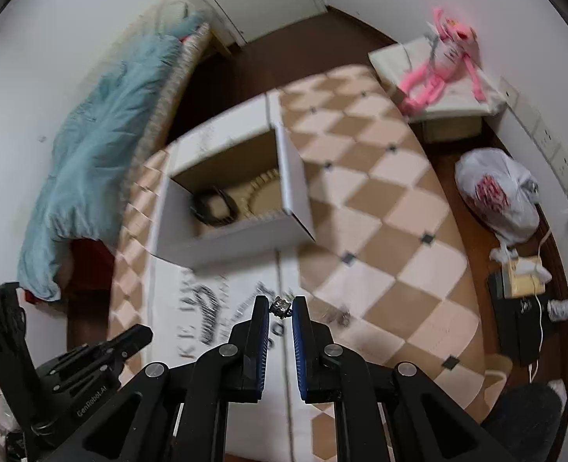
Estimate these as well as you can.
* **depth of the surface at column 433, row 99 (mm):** 532
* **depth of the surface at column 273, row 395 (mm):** 205
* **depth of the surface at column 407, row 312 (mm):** 190
